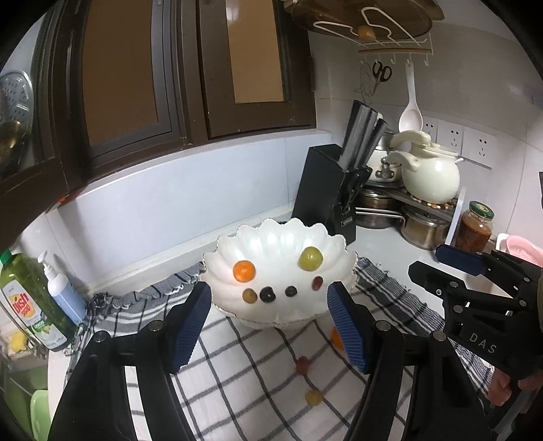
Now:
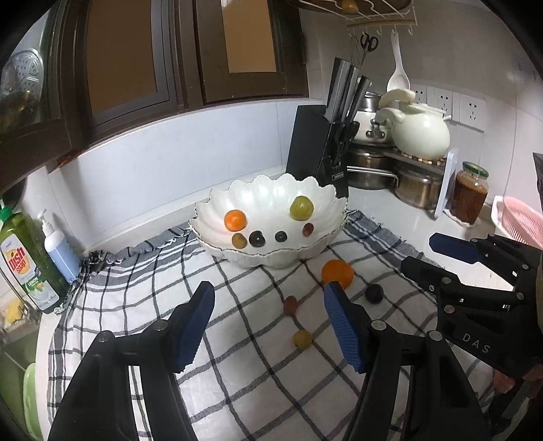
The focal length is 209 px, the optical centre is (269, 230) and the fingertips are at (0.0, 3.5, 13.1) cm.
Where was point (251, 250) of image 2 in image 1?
[262, 306]
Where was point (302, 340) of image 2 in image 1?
[314, 399]
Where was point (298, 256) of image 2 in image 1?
[308, 314]
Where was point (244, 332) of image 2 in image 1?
[260, 389]
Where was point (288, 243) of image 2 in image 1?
[299, 298]
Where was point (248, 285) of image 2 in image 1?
[261, 343]
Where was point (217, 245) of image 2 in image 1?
[227, 300]
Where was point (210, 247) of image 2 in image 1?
[220, 302]
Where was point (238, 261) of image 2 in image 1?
[249, 318]
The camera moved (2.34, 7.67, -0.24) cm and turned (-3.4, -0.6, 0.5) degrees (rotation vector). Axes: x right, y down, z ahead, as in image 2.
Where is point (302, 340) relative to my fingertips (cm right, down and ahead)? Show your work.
In image 1: (314, 399)
Lens distortion: too large to triangulate
Estimated depth ~ 20.8 cm
Right of the camera ~ 3.7 cm
Down from the camera ~ 12.2 cm
Offset = (right, down, depth) - fingertips = (3.7, 12.2, 20.8) - (0.0, 3.5, 13.1) = (3.7, 8.7, 7.7) cm
Would the fingertips close on that exact spot? no
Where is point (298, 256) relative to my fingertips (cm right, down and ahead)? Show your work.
In image 1: (308, 314)
Lens distortion: too large to triangulate
Estimated depth ~ 28.6 cm
Right of the camera = (x - centre x) * depth / focal length = (298 - 269) * 28.6 / 209 = 4.0 cm
Down from the camera = (y - centre y) * depth / focal length = (256 - 230) * 28.6 / 209 = 3.6 cm
Offset = (right, down, depth) - fingertips = (4.0, 3.6, 28.6) - (0.0, 3.5, 13.1) = (4.0, 0.1, 15.5) cm
Would the fingertips close on that exact spot? no
